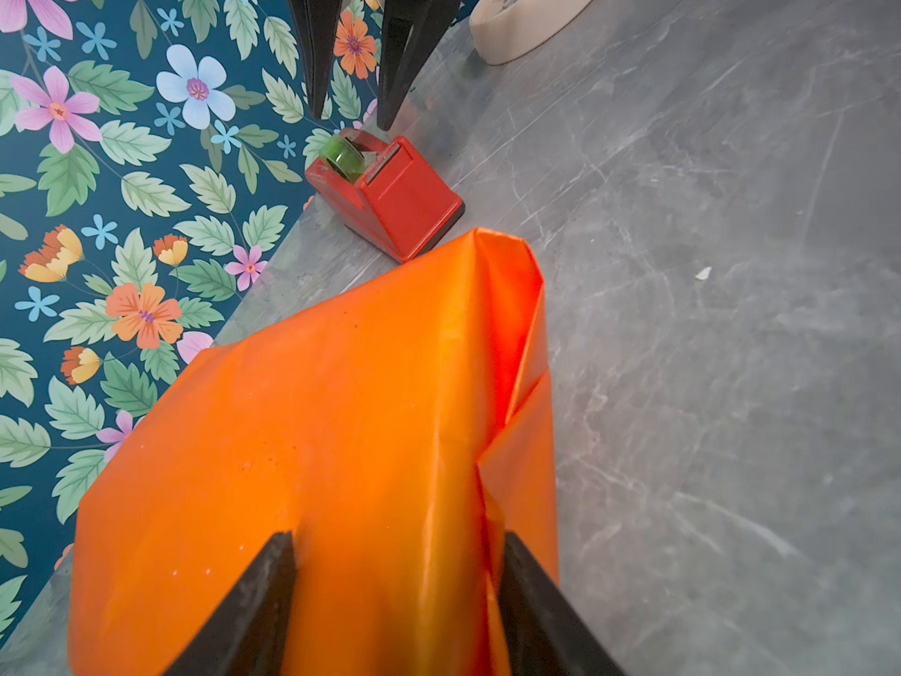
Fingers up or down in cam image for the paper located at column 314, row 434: Up
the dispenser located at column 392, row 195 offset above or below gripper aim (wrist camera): Up 5 centimetres
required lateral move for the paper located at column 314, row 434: Left
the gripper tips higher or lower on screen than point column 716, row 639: Higher
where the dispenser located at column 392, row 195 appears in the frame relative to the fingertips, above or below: Above
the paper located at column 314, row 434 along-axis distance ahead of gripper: 3 centimetres
